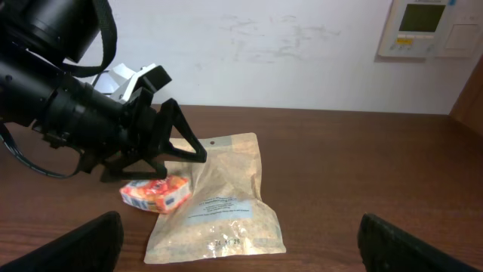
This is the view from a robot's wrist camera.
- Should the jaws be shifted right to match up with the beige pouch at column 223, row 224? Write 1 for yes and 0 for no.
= 0
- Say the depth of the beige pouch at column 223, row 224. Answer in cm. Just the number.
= 26.4
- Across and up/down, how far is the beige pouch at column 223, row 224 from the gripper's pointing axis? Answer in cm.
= 1.8 to the left; 12.6 down
